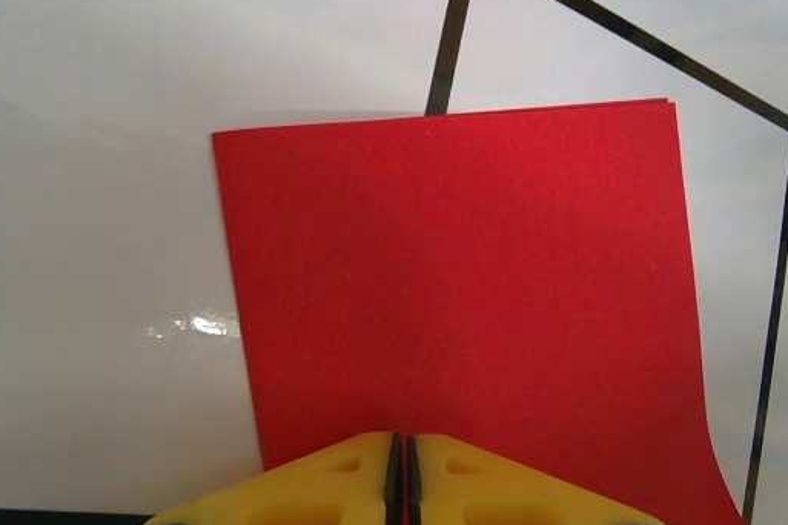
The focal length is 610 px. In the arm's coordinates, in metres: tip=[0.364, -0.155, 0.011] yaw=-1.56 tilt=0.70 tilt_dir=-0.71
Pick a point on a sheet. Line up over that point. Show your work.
Sheet: pixel (461, 281)
Where the gripper would land: (396, 455)
Error right in the image ≈ 0.011 m
Error up in the image ≈ 0.027 m
Image right, in the arm's axes = (cos(yaw), sin(yaw)) = (cos(-1.56), sin(-1.56)) = (0.011, -1.000)
Image up, in the arm's axes = (-sin(yaw), cos(yaw)) = (1.000, 0.011)
Move = error right × image right + error up × image up = 0.011 × (0.011, -1.000) + 0.027 × (1.000, 0.011) = (0.027, -0.011) m
New position = tip + move = (0.364, -0.155) + (0.027, -0.011) = (0.391, -0.166) m
Length of the move = √(0.027² + (-0.011)²) = 0.029 m
Already lined up (within 0.02 m)? 0.029 ≥ 0.02, so no
